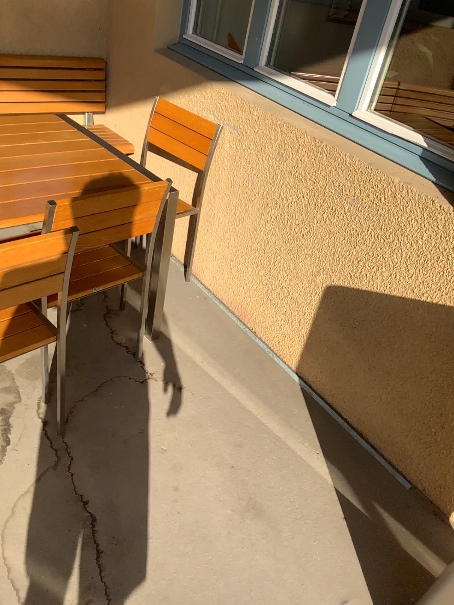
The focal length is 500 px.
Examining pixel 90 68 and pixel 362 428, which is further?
pixel 90 68

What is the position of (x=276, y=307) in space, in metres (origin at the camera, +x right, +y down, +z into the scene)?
(0.23, 0.03, 2.33)

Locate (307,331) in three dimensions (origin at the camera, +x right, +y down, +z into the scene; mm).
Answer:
(346, 131, 2195)

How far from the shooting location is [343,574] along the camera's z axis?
1.57 m

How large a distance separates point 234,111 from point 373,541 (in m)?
1.80

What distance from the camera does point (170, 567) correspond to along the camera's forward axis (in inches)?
58.6

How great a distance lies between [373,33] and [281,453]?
157 centimetres

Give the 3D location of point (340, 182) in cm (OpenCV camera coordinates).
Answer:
(42, -44, 187)

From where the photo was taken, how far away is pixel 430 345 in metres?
1.71

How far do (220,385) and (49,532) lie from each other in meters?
0.89

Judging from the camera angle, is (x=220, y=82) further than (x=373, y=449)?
Yes

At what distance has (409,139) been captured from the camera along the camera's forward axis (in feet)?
5.88

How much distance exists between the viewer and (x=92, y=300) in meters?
2.44

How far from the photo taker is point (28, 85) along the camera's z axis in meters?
2.86

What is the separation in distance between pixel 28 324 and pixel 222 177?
124 centimetres

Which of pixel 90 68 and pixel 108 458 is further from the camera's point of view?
pixel 90 68

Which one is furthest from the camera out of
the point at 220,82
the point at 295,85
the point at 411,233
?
the point at 220,82

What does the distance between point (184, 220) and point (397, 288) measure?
4.62 feet

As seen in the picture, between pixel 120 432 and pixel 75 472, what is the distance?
221 mm

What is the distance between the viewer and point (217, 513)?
167 centimetres

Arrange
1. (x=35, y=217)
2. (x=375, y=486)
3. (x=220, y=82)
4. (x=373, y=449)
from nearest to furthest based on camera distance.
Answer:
(x=35, y=217) → (x=375, y=486) → (x=373, y=449) → (x=220, y=82)

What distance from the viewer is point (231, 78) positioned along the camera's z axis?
93.0 inches

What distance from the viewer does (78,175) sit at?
6.07 ft
